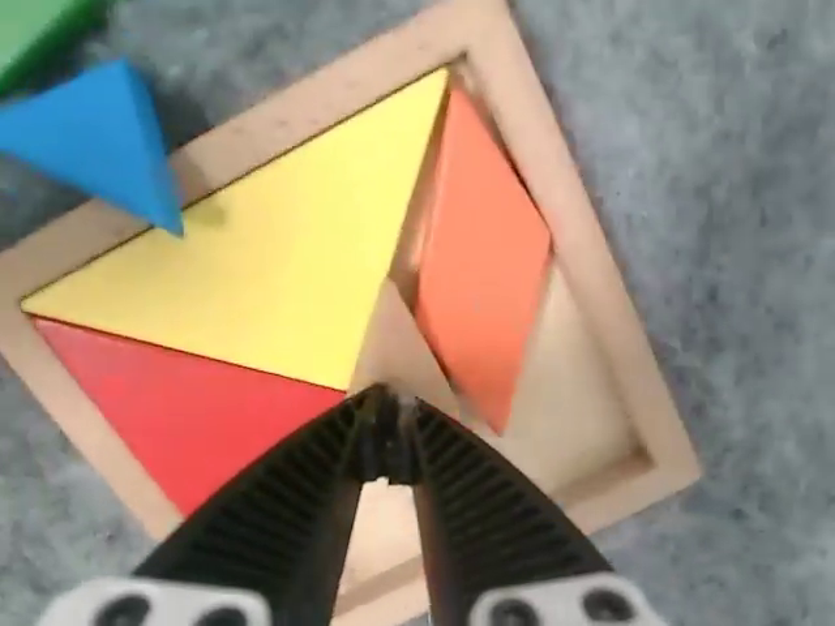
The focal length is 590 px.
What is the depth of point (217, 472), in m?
0.131
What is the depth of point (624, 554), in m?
0.158
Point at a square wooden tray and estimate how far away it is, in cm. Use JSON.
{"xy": [613, 325], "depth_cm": 13.3}
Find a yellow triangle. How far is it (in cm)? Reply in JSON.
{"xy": [287, 261], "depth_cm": 11.8}
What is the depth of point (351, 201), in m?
0.116
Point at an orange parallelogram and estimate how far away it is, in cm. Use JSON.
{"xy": [484, 275], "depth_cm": 12.3}
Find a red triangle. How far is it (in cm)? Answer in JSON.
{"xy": [184, 406], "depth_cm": 12.6}
